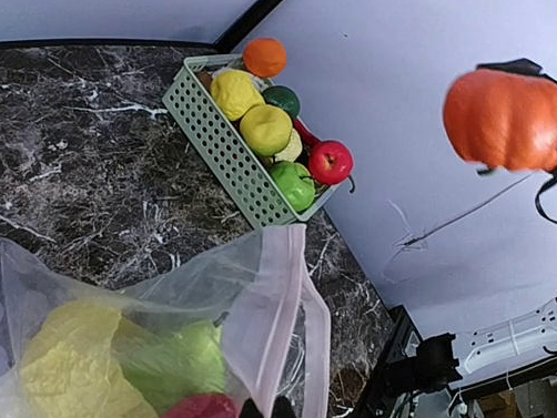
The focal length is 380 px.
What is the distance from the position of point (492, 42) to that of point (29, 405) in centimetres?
83.3

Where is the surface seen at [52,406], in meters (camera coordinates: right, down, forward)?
(-0.183, 0.162, 0.243)

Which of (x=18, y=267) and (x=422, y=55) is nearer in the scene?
(x=18, y=267)

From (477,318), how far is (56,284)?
0.798 meters

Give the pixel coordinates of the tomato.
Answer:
(504,120)

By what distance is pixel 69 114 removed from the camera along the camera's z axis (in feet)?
1.381

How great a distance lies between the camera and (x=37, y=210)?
338 millimetres

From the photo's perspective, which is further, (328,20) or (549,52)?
(328,20)

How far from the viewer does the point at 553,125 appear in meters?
0.156

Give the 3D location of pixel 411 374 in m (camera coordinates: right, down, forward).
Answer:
(0.231, 0.283, 0.589)

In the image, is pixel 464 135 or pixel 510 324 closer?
pixel 464 135

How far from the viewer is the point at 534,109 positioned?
0.160 meters

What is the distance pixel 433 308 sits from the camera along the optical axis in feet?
2.580

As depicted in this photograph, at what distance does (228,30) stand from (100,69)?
0.393m

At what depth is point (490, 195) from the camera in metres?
0.666

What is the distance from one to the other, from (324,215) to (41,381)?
59.6cm

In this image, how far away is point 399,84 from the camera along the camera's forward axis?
0.692 metres

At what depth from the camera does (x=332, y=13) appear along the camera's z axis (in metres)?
0.709
